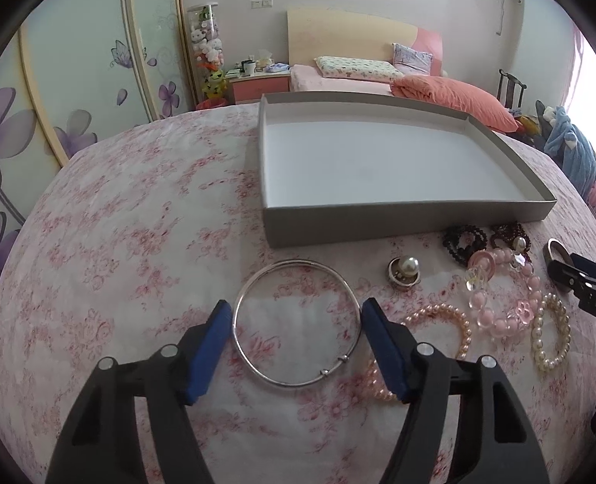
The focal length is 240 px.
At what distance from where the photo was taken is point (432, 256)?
14.2 cm

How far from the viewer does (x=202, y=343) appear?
77 millimetres

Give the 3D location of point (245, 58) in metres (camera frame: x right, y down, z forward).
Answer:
(-0.447, -1.578, 1.540)

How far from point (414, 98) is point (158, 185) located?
4.490ft

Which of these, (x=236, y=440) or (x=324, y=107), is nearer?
(x=236, y=440)

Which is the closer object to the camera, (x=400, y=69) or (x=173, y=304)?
(x=173, y=304)

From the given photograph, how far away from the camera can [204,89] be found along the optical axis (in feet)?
5.202

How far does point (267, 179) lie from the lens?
18.6 centimetres

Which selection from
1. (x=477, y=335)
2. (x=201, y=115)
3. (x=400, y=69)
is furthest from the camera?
(x=400, y=69)

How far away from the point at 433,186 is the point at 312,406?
0.645ft

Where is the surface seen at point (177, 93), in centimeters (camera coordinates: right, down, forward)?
(-93.7, -116.1, 139.3)

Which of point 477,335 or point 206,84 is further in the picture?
point 206,84

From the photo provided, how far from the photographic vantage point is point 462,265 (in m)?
0.137

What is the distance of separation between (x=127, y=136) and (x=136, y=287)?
0.309 metres

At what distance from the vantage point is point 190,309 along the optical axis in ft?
0.398

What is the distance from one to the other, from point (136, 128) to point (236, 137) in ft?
0.775

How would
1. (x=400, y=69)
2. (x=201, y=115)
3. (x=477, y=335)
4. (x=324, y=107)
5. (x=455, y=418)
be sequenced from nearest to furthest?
(x=455, y=418) → (x=477, y=335) → (x=324, y=107) → (x=201, y=115) → (x=400, y=69)

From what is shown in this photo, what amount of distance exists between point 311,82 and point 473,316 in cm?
160.3

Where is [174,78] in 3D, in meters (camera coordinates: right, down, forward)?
(-0.942, -1.260, 1.299)

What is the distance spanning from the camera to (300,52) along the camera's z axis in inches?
59.08

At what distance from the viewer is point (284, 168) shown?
19.5cm

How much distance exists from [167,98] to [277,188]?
5.600 feet

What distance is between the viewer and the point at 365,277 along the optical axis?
0.134m
